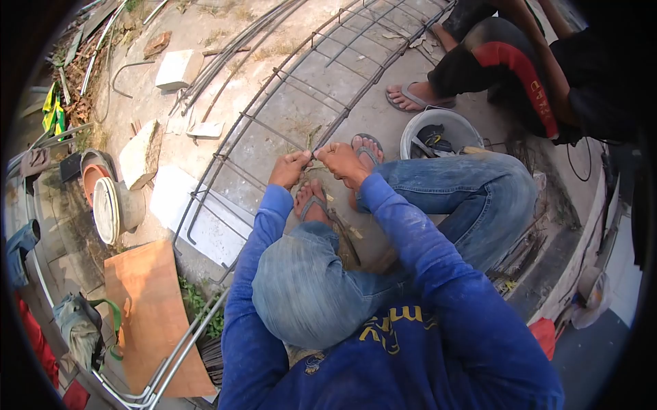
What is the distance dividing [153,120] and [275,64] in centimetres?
54.1

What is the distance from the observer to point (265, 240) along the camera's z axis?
1.294 ft

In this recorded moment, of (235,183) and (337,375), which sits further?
(235,183)

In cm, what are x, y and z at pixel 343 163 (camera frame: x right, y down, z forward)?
(3.3, -10.6, 41.0)

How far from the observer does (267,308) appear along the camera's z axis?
0.217 metres

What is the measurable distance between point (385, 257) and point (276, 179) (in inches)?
15.13

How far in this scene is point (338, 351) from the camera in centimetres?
24.5

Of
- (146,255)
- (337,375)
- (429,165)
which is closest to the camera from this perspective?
(337,375)

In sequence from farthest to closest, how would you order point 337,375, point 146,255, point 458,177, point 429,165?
point 146,255, point 429,165, point 458,177, point 337,375

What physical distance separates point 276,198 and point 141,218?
0.770 m

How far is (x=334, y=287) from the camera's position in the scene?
0.734ft

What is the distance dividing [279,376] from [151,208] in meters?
0.781

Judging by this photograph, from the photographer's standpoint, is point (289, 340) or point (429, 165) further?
point (429, 165)

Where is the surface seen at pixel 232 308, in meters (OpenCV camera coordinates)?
(-0.168, 0.164, 0.322)

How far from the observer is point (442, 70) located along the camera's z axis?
0.371 m

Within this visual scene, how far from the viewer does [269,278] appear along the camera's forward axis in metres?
0.229

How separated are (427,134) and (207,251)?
0.799 meters

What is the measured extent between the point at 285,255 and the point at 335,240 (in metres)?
0.339

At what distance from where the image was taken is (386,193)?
1.198 feet

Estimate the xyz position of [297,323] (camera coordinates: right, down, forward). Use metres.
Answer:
(-0.031, 0.113, 0.203)

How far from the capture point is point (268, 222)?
0.406m

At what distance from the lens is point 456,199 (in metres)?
0.338

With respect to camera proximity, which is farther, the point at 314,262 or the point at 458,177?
the point at 458,177
